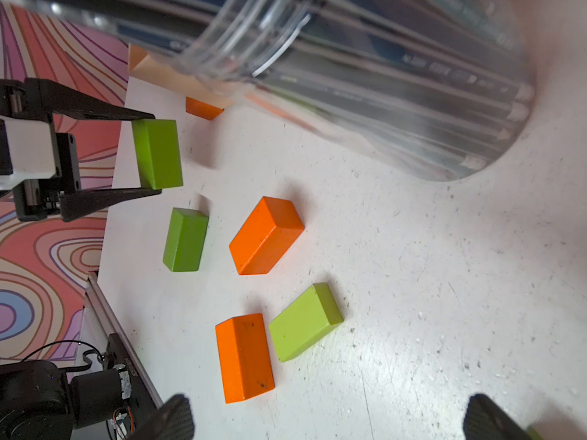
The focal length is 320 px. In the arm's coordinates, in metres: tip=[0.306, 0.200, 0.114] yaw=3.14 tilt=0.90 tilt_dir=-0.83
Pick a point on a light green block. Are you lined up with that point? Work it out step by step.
Light green block: pixel (310, 317)
Where the gripper would land, going straight down: (458, 353)
Offset right in the picture ≈ -0.097 m
Offset up in the picture ≈ 0.012 m
Picture right, in the arm's axes = (cos(yaw), sin(yaw)) = (cos(3.14), sin(3.14)) = (-1.000, 0.002)
Picture up, in the arm's axes = (-sin(yaw), cos(yaw)) = (-0.002, -1.000)
Move = offset right × picture right + offset up × picture up = -0.097 × (-1.000, 0.002) + 0.012 × (-0.002, -1.000) = (0.097, -0.012) m
Goal = tip + move = (0.306, 0.200) + (0.097, -0.012) = (0.403, 0.188) m
Length of the move = √(0.097² + (-0.012)²) = 0.098 m
Lined up (within 0.02 m)? 0.098 ≥ 0.02, so no
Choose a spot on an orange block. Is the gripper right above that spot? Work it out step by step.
Orange block: pixel (272, 227)
Where the gripper would land, going straight down: (458, 353)
Offset right in the picture ≈ -0.122 m
Offset up in the picture ≈ 0.072 m
Picture right, in the arm's axes = (cos(yaw), sin(yaw)) = (cos(3.14), sin(3.14)) = (-1.000, 0.002)
Picture up, in the arm's axes = (-sin(yaw), cos(yaw)) = (-0.002, -1.000)
Move = offset right × picture right + offset up × picture up = -0.122 × (-1.000, 0.002) + 0.072 × (-0.002, -1.000) = (0.122, -0.072) m
Goal = tip + move = (0.306, 0.200) + (0.122, -0.072) = (0.428, 0.128) m
Length of the move = √(0.122² + (-0.072)²) = 0.142 m
Lined up (within 0.02 m)? 0.142 ≥ 0.02, so no
